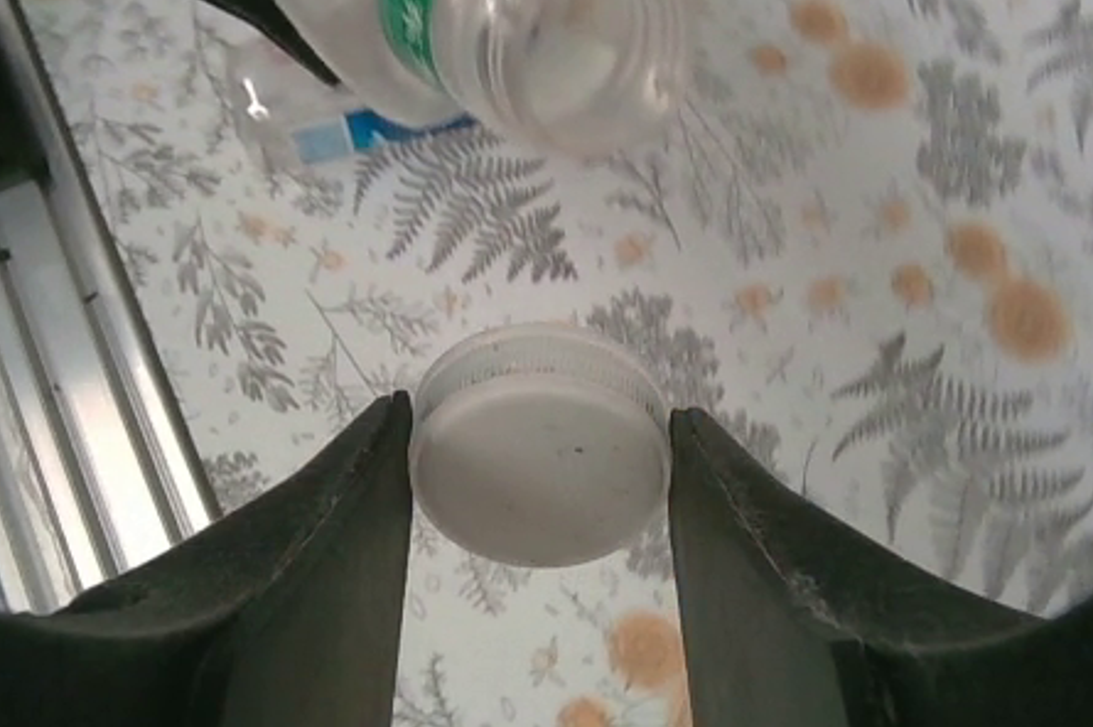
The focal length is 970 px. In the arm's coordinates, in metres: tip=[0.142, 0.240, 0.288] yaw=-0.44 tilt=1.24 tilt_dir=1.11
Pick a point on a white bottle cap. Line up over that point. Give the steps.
White bottle cap: pixel (536, 467)
Spot straight below the gripper: (543, 424)
Gap right in the picture: about -0.001 m
Gap up in the picture: about -0.007 m
Picture right, in the arm's axes = (cos(yaw), sin(yaw)) = (cos(-0.44), sin(-0.44)) = (0.905, -0.426)
Picture up, in the arm's axes = (-sin(yaw), cos(yaw)) = (0.426, 0.905)
Move = gap right * picture right + gap up * picture up = -0.001 * (0.905, -0.426) + (-0.007) * (0.426, 0.905) = (-0.004, -0.006) m
Target = tip + move = (0.142, 0.240) + (-0.004, -0.006) = (0.138, 0.234) m
Distance to move = sqrt((-0.004)^2 + (-0.006)^2) = 0.007 m
Lined up already (within 0.02 m)? 0.007 < 0.02, so yes
